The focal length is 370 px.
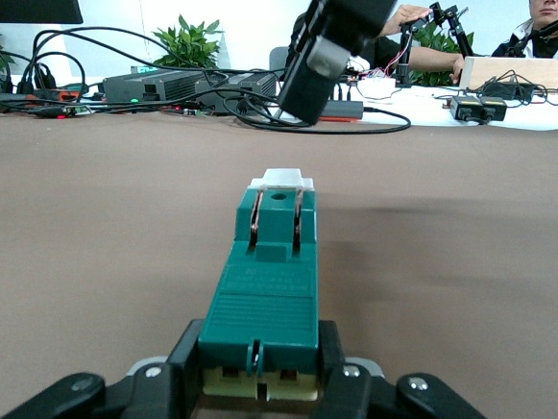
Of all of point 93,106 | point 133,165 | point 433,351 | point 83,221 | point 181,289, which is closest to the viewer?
point 433,351

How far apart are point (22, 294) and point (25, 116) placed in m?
0.554

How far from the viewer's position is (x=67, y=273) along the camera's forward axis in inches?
8.72

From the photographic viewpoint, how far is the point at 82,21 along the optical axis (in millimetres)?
747

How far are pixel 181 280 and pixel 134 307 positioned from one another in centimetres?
3.0

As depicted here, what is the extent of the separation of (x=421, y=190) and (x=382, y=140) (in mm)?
179

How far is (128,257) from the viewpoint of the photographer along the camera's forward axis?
0.238 m

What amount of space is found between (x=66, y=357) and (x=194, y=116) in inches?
20.71

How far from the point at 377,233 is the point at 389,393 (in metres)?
0.166

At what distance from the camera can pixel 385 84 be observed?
38.18 inches

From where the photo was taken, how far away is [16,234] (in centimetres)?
26.5

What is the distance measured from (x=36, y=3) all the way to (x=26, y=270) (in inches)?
28.71

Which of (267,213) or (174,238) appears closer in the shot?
(267,213)

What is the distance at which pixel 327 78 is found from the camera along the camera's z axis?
0.212 m

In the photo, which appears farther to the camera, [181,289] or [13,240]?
[13,240]

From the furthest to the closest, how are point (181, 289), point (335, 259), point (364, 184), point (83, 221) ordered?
point (364, 184) → point (83, 221) → point (335, 259) → point (181, 289)

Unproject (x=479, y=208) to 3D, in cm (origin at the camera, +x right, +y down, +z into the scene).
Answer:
(16.9, -0.1, 30.5)

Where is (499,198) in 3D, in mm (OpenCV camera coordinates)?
(198, -10, 324)

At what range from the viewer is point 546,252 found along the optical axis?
0.240 metres

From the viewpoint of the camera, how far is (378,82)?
96.4cm

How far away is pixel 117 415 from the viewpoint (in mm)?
105

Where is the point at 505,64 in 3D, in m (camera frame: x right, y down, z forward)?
(0.656, -0.418, 1.051)

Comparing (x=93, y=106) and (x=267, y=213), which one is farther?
(x=93, y=106)
